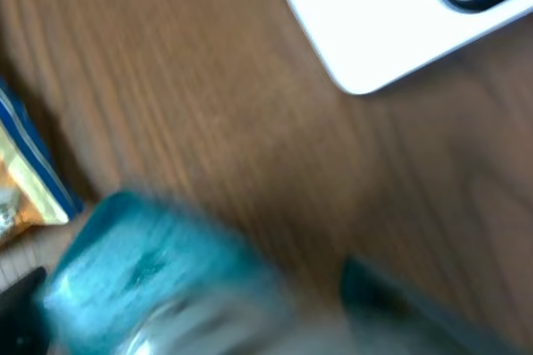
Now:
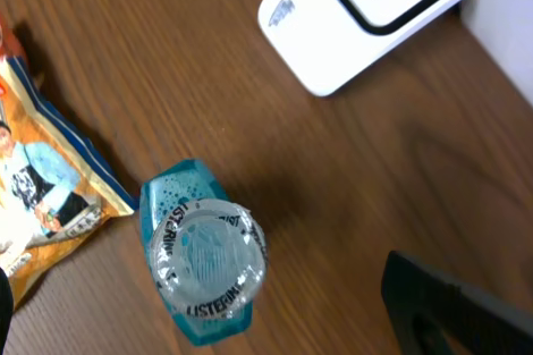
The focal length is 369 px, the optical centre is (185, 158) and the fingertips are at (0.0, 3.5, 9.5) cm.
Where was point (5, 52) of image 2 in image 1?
out of view
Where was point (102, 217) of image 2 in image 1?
[17, 224]
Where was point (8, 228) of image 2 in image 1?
out of view
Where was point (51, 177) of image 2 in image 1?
out of view
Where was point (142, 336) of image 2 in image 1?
out of view
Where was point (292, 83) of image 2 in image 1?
[317, 72]
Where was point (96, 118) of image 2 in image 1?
[44, 79]
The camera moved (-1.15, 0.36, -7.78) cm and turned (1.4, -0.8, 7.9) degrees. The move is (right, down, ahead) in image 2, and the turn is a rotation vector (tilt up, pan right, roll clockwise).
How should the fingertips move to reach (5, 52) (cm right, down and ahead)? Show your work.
In image 1: out of view, so can't triangulate
Depth ~ 25.6 cm
Right of the camera ~ -12.7 cm
Down from the camera ~ -7.4 cm
From the fingertips = (right, down, depth) - fingertips = (-12.7, -7.4, 25.6) - (0.0, 3.5, 9.5) = (-12.7, -10.9, 16.1) cm
Between the fingers? no
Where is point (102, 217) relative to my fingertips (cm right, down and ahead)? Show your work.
In image 1: (17, 224)
Lens distortion: small
With the camera's turn undone = (17, 224) rotated by (-1.4, 0.8, -7.9) degrees = (34, 255)
Shift in x = 34 - 102 = -68 px
Pixels from centre = 34 - 185 = -151 px
Depth = (focal length * move right - pixels from centre * move ahead) / shift = (369 * (-1.15) - (-151) * (-7.78)) / (-68) = (-424.35 - 1174.78) / (-68) = -1599.13 / (-68) = 23.5 cm
Right of the camera = (x - centre x) * depth / focal length = (102 - 185) * 23.5 / 369 = -5.3 cm
Down from the camera = (y - centre y) * depth / focal length = (217 - 158) * 23.5 / 369 = 3.8 cm
From the fingertips = (right, down, depth) - fingertips = (-5.3, 3.8, 23.5) - (0.0, 3.5, 9.5) = (-5.3, 0.3, 14.0) cm
Between the fingers? no
